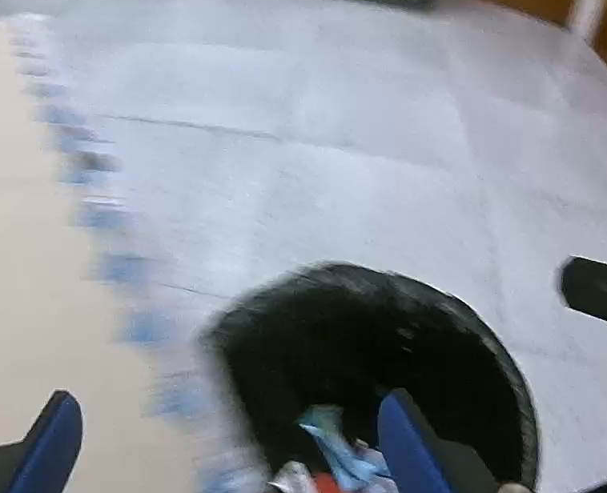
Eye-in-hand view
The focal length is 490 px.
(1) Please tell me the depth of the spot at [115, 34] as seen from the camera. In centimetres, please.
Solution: 156.7 centimetres.
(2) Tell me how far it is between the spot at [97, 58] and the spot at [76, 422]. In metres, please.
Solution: 1.605 metres.
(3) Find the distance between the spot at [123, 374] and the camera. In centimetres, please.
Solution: 17.8 centimetres.
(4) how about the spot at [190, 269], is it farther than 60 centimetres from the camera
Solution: Yes.
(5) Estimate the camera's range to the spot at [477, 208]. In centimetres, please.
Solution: 109.9 centimetres.
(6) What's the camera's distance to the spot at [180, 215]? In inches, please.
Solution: 38.1 inches.
